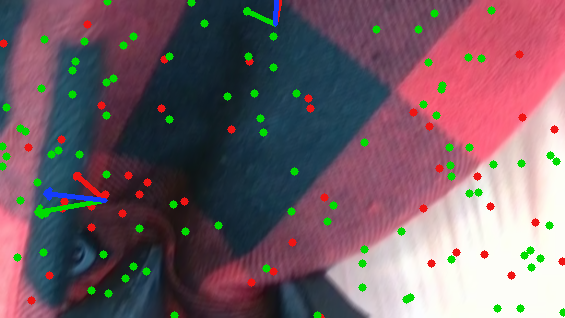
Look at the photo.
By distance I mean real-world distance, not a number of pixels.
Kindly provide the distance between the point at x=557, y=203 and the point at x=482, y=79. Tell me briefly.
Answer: Estimated: 0.052 m.
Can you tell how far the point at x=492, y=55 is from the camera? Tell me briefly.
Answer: 0.120 m.
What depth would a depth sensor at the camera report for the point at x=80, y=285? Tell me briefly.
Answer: It's roughly 0.133 m from the lens.
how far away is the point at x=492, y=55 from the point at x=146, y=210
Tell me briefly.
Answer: My estimate is 0.069 m.
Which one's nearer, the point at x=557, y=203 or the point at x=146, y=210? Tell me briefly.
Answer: That's the point at x=146, y=210.
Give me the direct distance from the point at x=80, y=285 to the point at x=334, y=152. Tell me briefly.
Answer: My estimate is 0.055 m.
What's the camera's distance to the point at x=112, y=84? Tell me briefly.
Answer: 0.127 m, roughly.
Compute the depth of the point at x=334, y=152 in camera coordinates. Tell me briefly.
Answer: Maybe 0.121 m.
